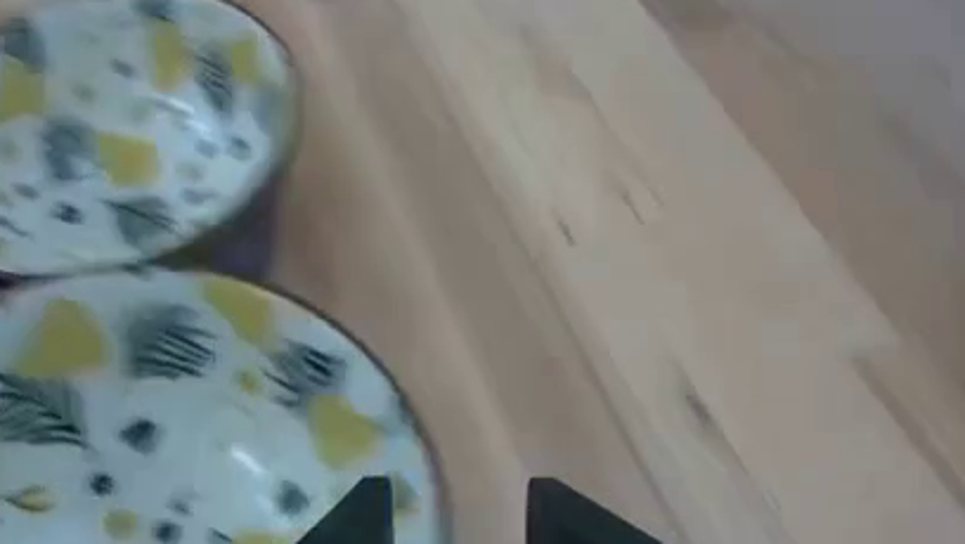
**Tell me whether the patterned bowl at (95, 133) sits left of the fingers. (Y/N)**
Y

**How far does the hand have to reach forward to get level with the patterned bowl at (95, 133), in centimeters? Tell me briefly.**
The gripper's remaining advance to be level with the patterned bowl at (95, 133) is 19.3 cm.

